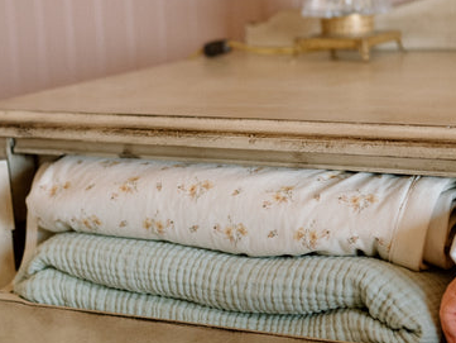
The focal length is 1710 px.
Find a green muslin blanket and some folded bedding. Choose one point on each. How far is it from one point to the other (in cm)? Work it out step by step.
Green muslin blanket: at (239, 289), depth: about 158.3 cm
Folded bedding: at (253, 209), depth: about 158.3 cm
Difference across the image: about 7.6 cm
Depth difference = 158.3 - 158.3 = 0.0 cm
Distance = sqrt(difference across the image^2 + depth difference^2) = sqrt(7.6^2 + 0.0^2) = 7.6 cm
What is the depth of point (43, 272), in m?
1.698
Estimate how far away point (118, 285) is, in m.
1.662
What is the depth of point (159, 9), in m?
2.331
